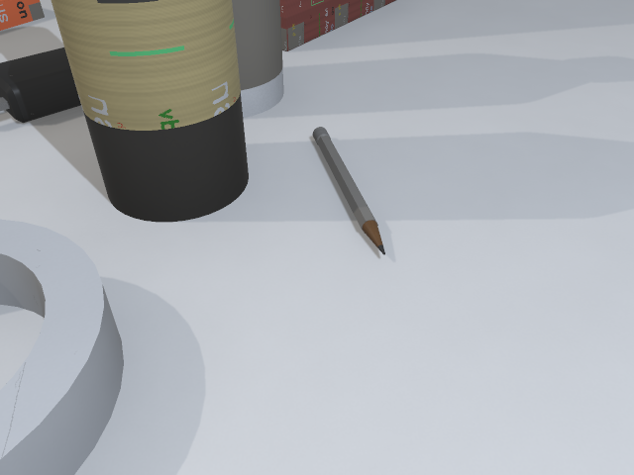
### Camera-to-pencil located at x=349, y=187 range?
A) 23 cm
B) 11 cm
A)

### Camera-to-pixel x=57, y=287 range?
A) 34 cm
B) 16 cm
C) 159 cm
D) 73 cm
B)

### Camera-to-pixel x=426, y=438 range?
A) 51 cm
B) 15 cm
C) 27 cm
B)

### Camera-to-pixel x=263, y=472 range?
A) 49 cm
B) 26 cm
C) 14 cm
C)

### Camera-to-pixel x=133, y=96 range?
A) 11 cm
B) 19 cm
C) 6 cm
B)

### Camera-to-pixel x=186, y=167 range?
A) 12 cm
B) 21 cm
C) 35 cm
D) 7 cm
B)

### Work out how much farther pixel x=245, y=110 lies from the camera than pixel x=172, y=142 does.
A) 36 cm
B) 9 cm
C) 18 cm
B)

